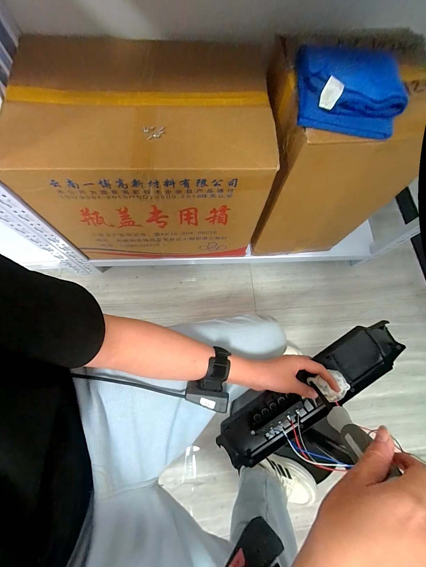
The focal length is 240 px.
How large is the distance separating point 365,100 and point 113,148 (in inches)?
18.60

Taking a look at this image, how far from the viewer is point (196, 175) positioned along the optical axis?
1.644 ft

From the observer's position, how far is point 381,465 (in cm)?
21.5

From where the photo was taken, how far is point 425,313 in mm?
1075

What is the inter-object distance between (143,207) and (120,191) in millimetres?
69

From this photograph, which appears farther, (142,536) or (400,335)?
(400,335)

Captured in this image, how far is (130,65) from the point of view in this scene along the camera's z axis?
2.075 feet

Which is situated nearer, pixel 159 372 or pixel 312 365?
pixel 159 372

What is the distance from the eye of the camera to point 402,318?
1051 mm

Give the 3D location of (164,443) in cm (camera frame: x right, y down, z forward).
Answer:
(-7.9, 25.9, 39.2)

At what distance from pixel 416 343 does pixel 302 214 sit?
0.85 m

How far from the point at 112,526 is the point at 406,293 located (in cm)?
133.6

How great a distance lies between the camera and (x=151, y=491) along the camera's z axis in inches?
14.42

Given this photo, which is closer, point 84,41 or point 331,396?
point 331,396

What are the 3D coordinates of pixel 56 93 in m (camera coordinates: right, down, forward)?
(-0.349, -0.423, 0.539)

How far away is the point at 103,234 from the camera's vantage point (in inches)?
28.29

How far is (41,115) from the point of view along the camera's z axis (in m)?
0.53

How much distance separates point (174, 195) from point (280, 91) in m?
0.33

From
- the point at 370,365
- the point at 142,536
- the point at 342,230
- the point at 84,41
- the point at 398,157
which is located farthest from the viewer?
the point at 342,230

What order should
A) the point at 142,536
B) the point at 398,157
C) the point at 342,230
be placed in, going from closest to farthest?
1. the point at 142,536
2. the point at 398,157
3. the point at 342,230

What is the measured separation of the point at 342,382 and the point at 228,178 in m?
0.45

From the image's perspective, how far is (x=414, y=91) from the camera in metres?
0.48

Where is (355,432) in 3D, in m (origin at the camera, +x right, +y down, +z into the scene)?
(0.163, 0.172, 0.278)
